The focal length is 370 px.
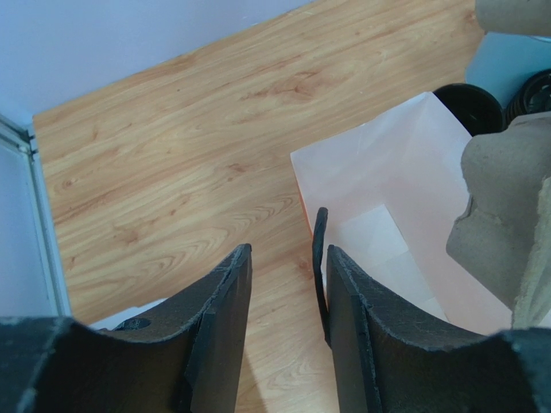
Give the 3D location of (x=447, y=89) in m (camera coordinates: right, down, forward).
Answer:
(0.197, -0.133, 0.416)

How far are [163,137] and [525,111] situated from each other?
507 mm

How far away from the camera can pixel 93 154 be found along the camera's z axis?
1.978 feet

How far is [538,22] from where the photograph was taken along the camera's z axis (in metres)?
0.120

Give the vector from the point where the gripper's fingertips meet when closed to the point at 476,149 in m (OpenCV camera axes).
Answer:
(0.079, -0.044, 0.004)

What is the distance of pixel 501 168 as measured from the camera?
13.9cm

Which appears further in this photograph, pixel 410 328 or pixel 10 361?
pixel 410 328

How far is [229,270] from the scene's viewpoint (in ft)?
0.371

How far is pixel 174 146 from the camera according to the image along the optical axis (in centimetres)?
58.8

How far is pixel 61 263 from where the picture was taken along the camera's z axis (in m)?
0.551

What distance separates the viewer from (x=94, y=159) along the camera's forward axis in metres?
0.600

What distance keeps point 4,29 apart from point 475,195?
2.000 feet

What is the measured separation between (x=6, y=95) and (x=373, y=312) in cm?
70.1

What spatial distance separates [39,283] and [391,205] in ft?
1.748

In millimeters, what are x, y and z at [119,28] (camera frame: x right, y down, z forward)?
(-232, -264, 562)

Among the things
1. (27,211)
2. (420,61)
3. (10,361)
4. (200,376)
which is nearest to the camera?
(10,361)

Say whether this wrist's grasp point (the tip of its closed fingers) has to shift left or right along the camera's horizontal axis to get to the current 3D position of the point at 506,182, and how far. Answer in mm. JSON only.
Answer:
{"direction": "right", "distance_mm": 83}

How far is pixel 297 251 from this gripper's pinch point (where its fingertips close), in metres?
0.365

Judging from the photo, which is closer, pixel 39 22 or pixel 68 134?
pixel 39 22

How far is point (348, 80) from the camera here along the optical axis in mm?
584

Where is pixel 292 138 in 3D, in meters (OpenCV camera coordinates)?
(0.026, -0.103, 0.565)

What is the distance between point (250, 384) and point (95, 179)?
38.4 centimetres

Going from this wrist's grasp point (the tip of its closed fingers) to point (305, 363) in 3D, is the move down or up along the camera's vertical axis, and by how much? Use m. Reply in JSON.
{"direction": "down", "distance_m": 0.178}

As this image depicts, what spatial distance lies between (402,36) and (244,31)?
263 mm

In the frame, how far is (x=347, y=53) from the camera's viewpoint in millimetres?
600

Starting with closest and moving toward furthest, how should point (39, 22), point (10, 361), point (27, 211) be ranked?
point (10, 361) < point (39, 22) < point (27, 211)
